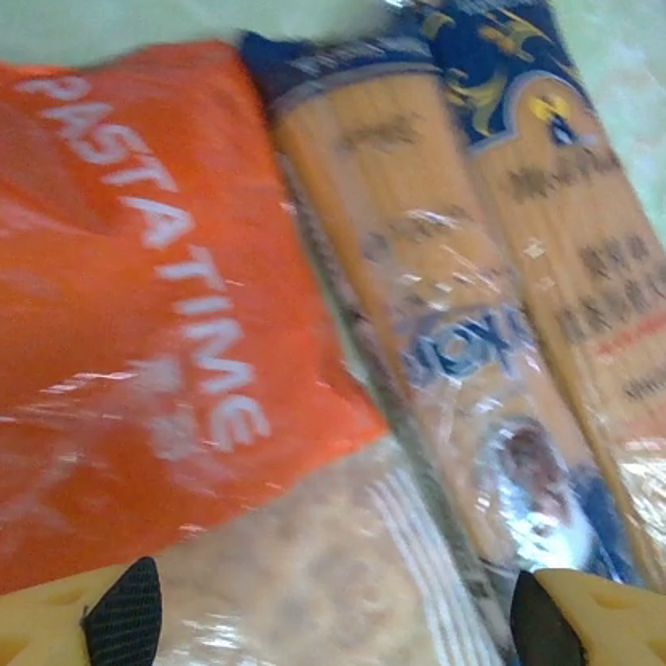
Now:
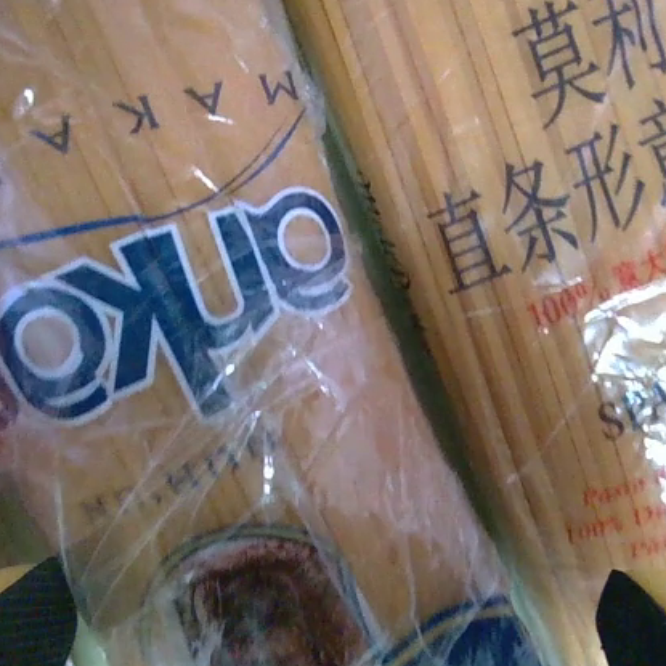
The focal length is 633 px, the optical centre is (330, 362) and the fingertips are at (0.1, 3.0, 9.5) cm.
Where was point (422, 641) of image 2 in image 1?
[582, 477]
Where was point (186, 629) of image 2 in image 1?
[501, 459]
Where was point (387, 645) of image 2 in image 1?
[569, 474]
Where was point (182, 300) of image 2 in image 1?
[499, 336]
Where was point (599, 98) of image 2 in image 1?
[610, 278]
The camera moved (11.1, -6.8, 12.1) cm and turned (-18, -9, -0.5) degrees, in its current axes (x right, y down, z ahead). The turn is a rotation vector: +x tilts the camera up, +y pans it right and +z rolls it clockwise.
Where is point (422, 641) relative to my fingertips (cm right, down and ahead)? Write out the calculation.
In image 1: (582, 477)
Lens distortion: small
Corrected for the turn = (582, 477) rotated by (18, 9, 0.5) degrees = (704, 280)
Disparity in y = 280 - 641 = -361 px
Pixels from centre = 280 - 362 = -82 px
Depth = (focal length × move down - pixels from centre × move ahead) / disparity = (633 × (-6.8) - (-82) × 12.1) / (-361) = (-4304.4 - (-992.2)) / (-361) = -3312.2 / (-361) = 9.2 cm
Right of the camera = (x - centre x) × depth / focal length = (422 - 330) × 9.2 / 633 = 1.3 cm
Down from the camera = (y - centre y) × depth / focal length = (641 - 362) × 9.2 / 633 = 4.1 cm
Offset = (right, down, depth) - fingertips = (1.3, 4.1, 9.2) - (0.1, 3.0, 9.5) = (1.2, 1.1, -0.3) cm
Is that point where the fingertips would close? yes
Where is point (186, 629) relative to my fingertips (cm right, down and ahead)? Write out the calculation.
In image 1: (501, 459)
Lens distortion: small
Corrected for the turn = (501, 459) rotated by (18, 9, 0.5) degrees = (614, 260)
Disparity in x = 614 - 186 = 428 px
Pixels from centre = 614 - 330 = 284 px
Depth = (focal length × move right - pixels from centre × move ahead) / disparity = (633 × 11.1 - 284 × 12.1) / 428 = (7026.3 - 3436.4) / 428 = 3589.9 / 428 = 8.4 cm
Right of the camera = (x - centre x) × depth / focal length = (186 - 330) × 8.4 / 633 = -1.9 cm
Down from the camera = (y - centre y) × depth / focal length = (629 - 362) × 8.4 / 633 = 3.5 cm
Offset = (right, down, depth) - fingertips = (-1.9, 3.5, 8.4) - (0.1, 3.0, 9.5) = (-2.0, 0.5, -1.1) cm
Is that point where the fingertips would close? maybe
